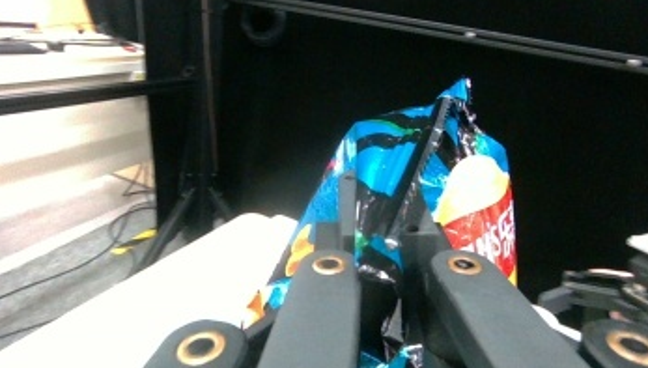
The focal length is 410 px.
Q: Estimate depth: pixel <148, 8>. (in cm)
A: Roughly 122.1 cm.
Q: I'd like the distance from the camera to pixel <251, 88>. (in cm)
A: Roughly 155.6 cm.
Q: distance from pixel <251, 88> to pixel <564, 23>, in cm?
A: Roughly 105.8 cm.
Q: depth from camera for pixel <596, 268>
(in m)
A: Roughly 1.174 m.
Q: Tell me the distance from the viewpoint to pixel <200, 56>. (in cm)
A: Roughly 140.8 cm.
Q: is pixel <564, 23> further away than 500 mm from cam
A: Yes.
